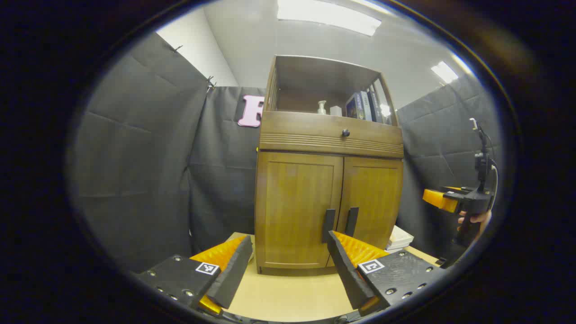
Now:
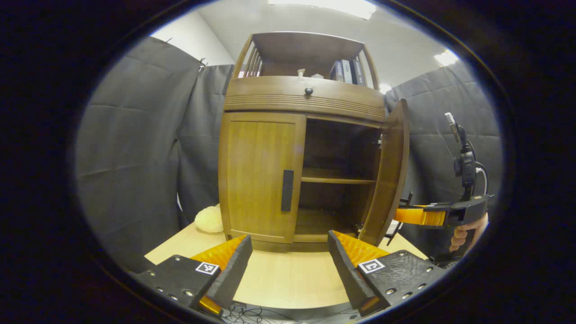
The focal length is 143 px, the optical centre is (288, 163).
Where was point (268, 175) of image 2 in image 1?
[308, 213]
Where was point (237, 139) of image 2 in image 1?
[277, 180]
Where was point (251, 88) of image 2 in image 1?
[288, 127]
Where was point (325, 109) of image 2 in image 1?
[359, 151]
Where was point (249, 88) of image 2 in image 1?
[286, 127]
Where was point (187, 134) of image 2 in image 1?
[197, 162]
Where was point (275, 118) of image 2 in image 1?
[316, 159]
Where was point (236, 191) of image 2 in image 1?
[275, 229]
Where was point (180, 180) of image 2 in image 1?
[189, 208]
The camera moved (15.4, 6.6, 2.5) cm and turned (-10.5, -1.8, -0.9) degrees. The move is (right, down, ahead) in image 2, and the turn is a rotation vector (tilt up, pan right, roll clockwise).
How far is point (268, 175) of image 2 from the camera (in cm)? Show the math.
Match in image 1: (308, 213)
Lens distortion: too large to triangulate
Depth by eye ≈ 48.3 cm
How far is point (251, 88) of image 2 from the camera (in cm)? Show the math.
Match in image 1: (288, 127)
Lens distortion: too large to triangulate
Depth by eye ≈ 43.7 cm
